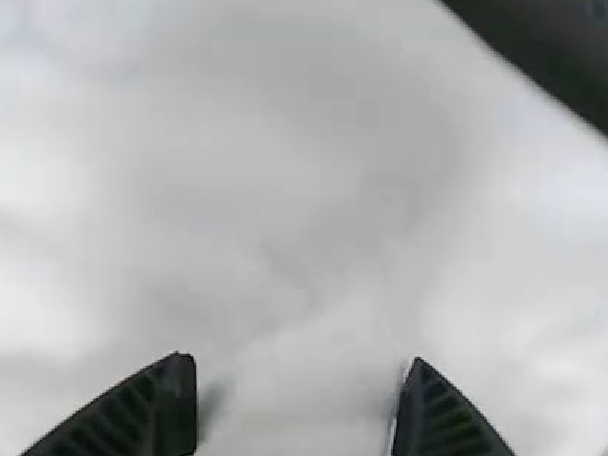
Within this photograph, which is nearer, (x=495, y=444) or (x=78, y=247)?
(x=495, y=444)

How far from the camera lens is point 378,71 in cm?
21.0

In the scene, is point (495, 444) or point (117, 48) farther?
point (117, 48)

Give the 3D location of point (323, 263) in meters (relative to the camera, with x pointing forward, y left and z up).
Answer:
(0.209, -0.006, -0.011)

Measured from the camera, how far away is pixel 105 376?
0.203 meters

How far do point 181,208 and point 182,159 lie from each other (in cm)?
1.5

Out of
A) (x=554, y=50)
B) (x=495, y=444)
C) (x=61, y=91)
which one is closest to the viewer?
(x=495, y=444)

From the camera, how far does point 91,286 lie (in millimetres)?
204

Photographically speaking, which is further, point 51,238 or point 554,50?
point 554,50

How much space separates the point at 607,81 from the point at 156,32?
14.8 centimetres

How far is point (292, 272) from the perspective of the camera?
20.9 cm

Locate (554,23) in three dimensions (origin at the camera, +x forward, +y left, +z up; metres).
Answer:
(0.231, -0.081, 0.066)

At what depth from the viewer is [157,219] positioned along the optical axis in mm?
206

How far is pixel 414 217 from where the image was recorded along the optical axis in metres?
0.211

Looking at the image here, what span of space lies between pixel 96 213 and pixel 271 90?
0.215 ft

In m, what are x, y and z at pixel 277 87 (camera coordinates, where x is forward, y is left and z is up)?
(0.208, 0.008, 0.043)

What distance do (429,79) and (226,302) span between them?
92 mm

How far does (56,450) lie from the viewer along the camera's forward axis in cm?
9.5

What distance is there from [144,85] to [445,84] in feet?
0.299

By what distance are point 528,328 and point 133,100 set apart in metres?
0.139

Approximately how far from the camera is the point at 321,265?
0.687ft

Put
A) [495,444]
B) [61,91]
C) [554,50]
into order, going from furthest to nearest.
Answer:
1. [554,50]
2. [61,91]
3. [495,444]

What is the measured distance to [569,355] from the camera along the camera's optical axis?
0.697 feet
